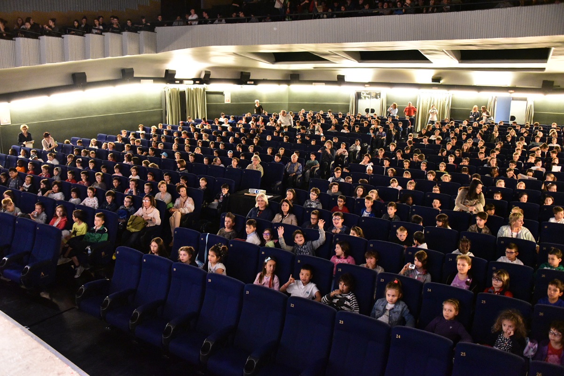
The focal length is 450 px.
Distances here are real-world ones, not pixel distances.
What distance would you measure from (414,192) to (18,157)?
9.09 metres

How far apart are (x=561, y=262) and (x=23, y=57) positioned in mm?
12330

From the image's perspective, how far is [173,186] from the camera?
7973mm

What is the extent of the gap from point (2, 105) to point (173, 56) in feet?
19.2

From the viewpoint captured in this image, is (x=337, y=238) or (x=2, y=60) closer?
(x=337, y=238)

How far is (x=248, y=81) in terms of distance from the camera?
21641mm

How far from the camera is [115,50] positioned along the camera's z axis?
1381 centimetres

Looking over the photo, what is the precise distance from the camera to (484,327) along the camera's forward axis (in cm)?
411

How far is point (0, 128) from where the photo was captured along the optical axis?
1308 centimetres

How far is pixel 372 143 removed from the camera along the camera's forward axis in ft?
45.1

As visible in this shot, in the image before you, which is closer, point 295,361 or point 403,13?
point 295,361

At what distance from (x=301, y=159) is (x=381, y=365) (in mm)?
7280

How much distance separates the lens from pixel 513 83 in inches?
753

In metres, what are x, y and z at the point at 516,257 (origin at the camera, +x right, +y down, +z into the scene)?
(2.84, 0.84, 5.41)

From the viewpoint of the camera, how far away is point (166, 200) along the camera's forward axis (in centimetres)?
777

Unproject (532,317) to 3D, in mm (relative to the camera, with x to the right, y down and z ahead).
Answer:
(2172, 1122, 3871)

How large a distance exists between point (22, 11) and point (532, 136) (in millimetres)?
15712

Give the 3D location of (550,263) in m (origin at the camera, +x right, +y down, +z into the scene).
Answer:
(2.95, 0.83, 4.91)

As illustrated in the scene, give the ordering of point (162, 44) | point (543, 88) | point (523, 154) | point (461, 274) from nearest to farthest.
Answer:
1. point (461, 274)
2. point (523, 154)
3. point (162, 44)
4. point (543, 88)

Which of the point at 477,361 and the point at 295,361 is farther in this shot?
the point at 295,361

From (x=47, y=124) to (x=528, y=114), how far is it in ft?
62.0

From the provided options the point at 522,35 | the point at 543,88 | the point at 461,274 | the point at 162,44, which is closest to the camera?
the point at 461,274

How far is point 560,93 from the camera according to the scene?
1839cm
